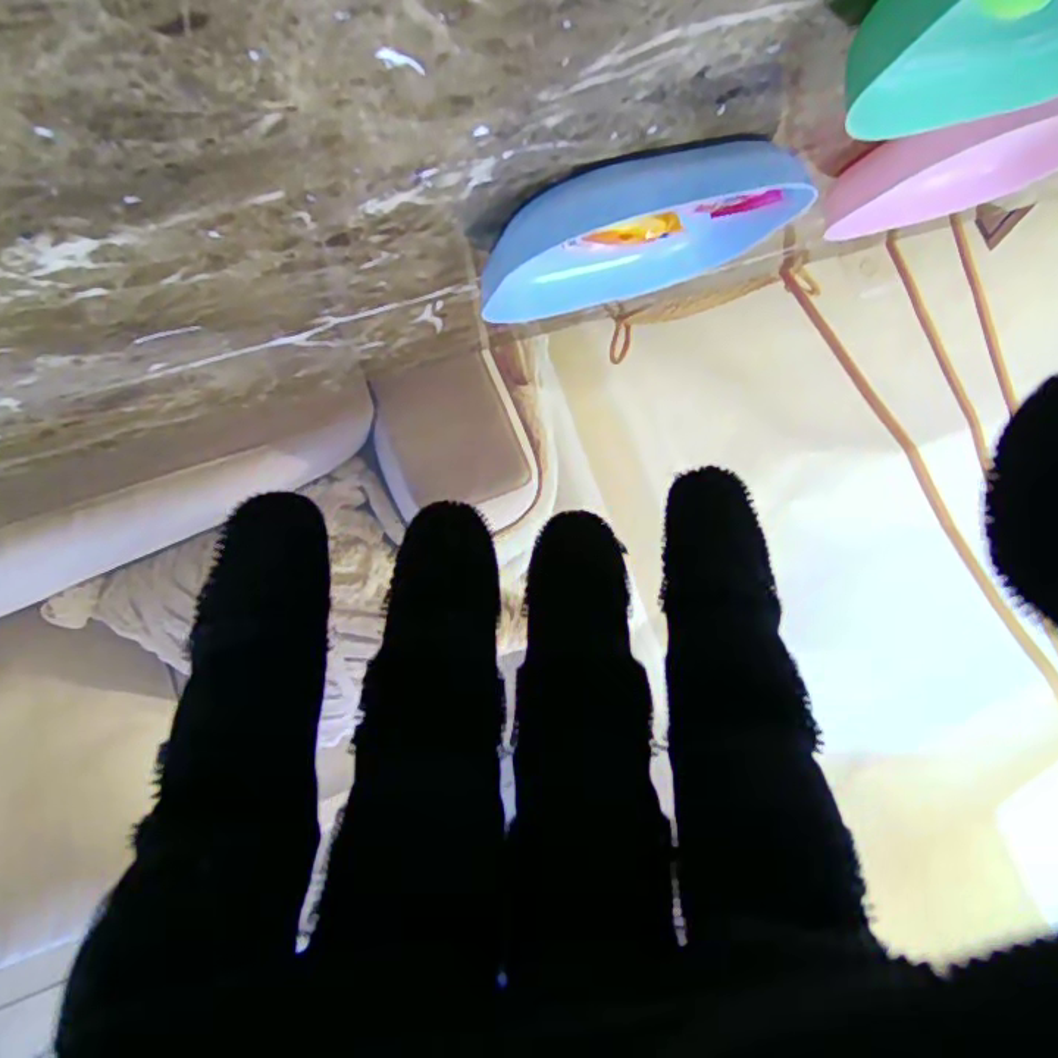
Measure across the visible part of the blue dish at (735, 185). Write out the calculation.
Actual size ≈ 12.2 cm
Opposite edges: (487, 264), (812, 183)
Size in the image = sqrt((812 - 487)^2 + (264 - 183)^2) = 335 px
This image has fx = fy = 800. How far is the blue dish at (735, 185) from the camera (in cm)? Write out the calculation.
Distance = focal length * actual size / size in the image = 800 * 12.2 / 335 = 29.1 cm
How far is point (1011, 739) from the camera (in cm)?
66.2
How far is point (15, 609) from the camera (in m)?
0.53
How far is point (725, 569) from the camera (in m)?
0.12
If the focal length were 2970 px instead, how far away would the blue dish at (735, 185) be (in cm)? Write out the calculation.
Distance = focal length * actual size / size in the image = 2970 * 12.2 / 335 = 108.2 cm
